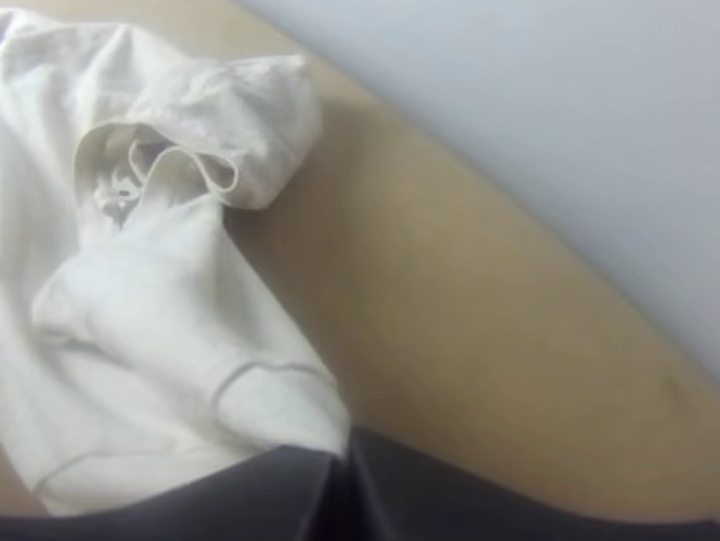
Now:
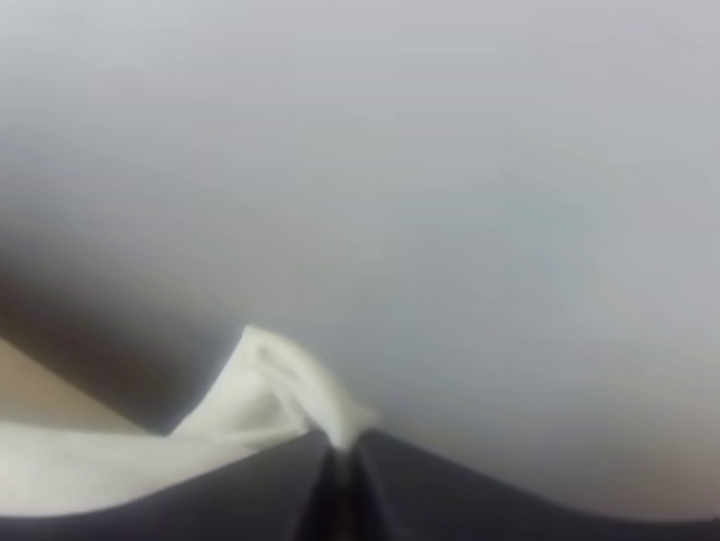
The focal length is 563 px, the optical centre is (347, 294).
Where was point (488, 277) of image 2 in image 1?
[715, 204]
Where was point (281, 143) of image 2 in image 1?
[631, 103]
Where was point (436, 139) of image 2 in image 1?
[709, 127]
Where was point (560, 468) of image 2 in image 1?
[719, 336]
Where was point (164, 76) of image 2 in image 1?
[573, 45]
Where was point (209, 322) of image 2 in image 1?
[546, 191]
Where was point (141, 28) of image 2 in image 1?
[566, 15]
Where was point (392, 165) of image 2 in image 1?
[684, 133]
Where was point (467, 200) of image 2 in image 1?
[715, 161]
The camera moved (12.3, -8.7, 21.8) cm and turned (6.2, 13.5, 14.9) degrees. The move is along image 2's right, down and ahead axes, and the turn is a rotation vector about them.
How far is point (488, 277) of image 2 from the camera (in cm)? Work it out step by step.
In image 1: (715, 204)
Lens distortion: too large to triangulate
Depth ≈ 25.1 cm
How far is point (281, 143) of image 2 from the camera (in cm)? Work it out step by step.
In image 1: (631, 103)
Lens distortion: too large to triangulate
Depth ≈ 24.8 cm
